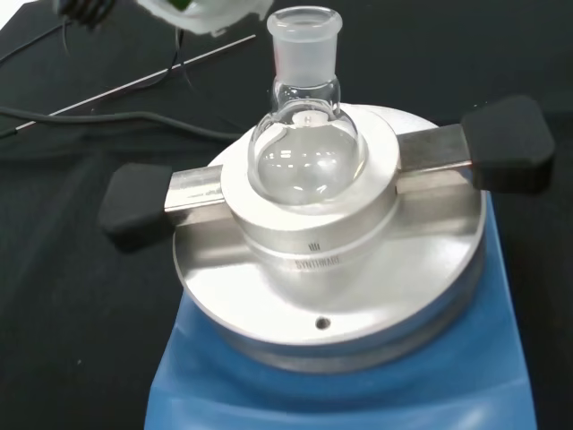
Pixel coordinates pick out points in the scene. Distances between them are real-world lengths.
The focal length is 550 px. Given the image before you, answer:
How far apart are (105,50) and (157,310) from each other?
36.7 cm

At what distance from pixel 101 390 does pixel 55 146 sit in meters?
0.264

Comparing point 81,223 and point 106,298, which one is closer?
point 106,298

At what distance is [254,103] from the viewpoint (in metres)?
0.475

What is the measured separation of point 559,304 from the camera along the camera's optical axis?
0.290 meters

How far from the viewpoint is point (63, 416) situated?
0.316 m

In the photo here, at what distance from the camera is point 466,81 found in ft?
1.401

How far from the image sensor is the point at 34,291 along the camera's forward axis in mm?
387

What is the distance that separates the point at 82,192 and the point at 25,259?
70mm

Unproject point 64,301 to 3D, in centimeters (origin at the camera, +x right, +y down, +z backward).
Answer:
(-15.3, 5.8, -37.4)

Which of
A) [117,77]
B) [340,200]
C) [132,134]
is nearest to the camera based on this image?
[340,200]

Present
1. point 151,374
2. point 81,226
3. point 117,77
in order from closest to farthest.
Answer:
point 151,374
point 81,226
point 117,77

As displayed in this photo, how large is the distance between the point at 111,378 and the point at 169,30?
0.405 metres

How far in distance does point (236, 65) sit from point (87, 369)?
0.309 metres

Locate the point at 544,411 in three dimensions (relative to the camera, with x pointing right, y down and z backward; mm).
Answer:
(119, 92, -258)

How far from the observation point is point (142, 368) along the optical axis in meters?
0.324

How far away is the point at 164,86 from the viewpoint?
52.6cm

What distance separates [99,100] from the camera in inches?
21.18

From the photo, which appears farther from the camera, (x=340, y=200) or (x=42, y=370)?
(x=42, y=370)

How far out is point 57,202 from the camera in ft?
1.463

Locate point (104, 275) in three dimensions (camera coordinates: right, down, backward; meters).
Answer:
(-0.128, 0.041, -0.381)

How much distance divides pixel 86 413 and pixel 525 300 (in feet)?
0.824

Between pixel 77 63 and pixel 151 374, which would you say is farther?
pixel 77 63
